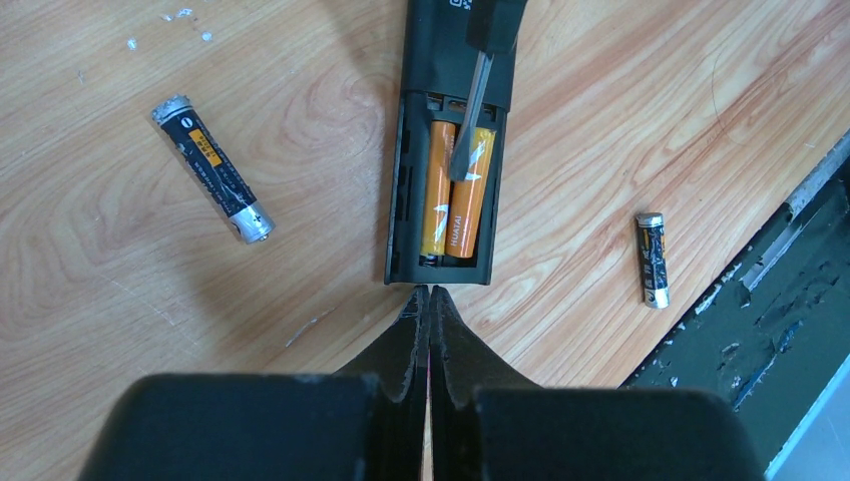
Measured sideways from the fingers, the position of the screwdriver is 14 millimeters to the right.
Along the gripper's pointing direction, the screwdriver lies ahead of the fingertips by 19 millimeters.
